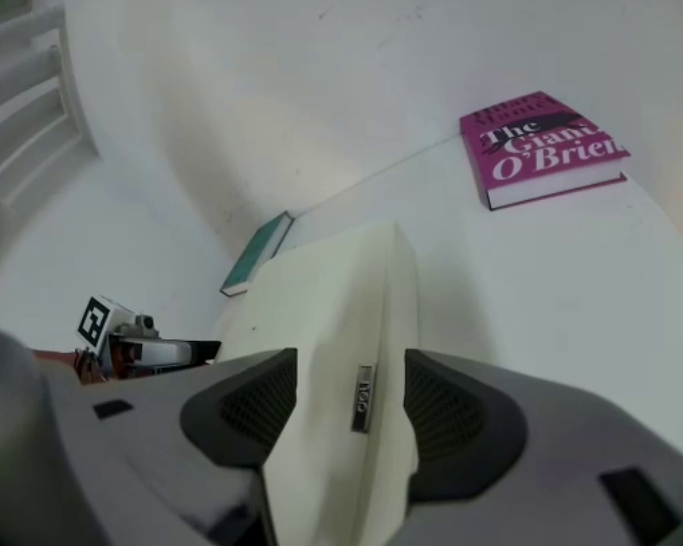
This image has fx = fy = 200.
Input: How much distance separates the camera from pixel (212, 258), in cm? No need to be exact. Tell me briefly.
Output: In this image, the depth of pixel (212, 258) is roughly 91 cm.
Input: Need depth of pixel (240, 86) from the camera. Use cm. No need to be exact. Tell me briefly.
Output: Pixel (240, 86) appears at a camera distance of 29 cm.
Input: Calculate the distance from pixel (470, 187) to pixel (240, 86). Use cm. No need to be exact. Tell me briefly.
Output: The distance from pixel (470, 187) to pixel (240, 86) is 47 cm.
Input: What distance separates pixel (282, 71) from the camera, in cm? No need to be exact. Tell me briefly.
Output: Seen from the camera, pixel (282, 71) lies at a depth of 26 cm.
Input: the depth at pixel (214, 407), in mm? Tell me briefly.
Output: Looking through the camera, pixel (214, 407) is about 48 mm away.
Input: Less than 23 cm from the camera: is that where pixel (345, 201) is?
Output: no
